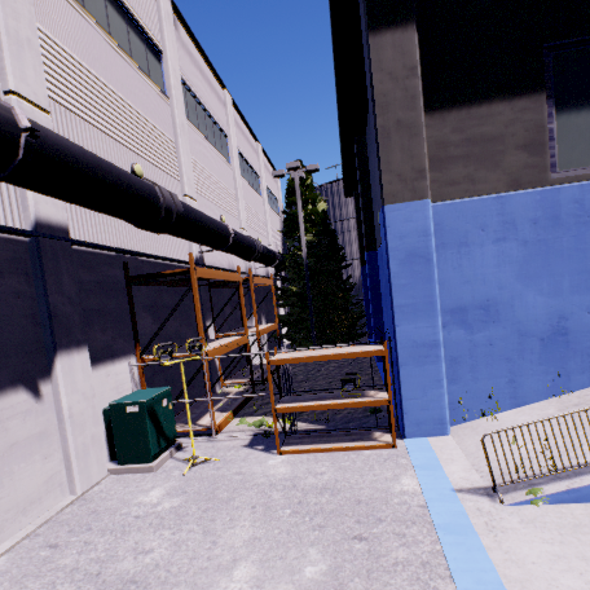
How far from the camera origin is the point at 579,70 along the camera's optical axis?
9.01 metres

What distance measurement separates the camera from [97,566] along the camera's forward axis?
5.36 metres

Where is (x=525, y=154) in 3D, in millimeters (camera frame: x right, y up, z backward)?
(4816, 2868, -9010)

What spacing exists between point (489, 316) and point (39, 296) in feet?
30.0

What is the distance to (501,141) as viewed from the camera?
908cm

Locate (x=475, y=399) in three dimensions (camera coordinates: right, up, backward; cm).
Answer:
(405, -237, -912)

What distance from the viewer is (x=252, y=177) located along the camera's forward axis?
29691mm

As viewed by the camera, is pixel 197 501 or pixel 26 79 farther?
pixel 26 79

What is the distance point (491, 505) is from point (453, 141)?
7.18 meters

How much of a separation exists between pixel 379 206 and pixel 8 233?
23.7 ft

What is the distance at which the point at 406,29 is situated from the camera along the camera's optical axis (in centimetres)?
886

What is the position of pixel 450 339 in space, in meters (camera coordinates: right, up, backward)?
(3.48, -1.03, -9.19)

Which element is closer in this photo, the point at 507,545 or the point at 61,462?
the point at 507,545

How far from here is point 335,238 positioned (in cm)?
2417

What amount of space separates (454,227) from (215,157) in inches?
574

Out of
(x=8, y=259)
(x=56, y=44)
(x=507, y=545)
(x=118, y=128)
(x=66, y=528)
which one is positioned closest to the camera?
(x=507, y=545)

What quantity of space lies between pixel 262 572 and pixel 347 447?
13.2 ft

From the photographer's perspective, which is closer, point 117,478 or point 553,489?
point 553,489

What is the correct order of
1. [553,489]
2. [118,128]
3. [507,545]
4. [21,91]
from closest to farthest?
[507,545]
[553,489]
[21,91]
[118,128]

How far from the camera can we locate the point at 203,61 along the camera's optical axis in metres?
20.9

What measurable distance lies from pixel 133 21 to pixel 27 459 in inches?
525

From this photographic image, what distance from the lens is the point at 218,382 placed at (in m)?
16.2

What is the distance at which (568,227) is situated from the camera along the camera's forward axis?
889 centimetres
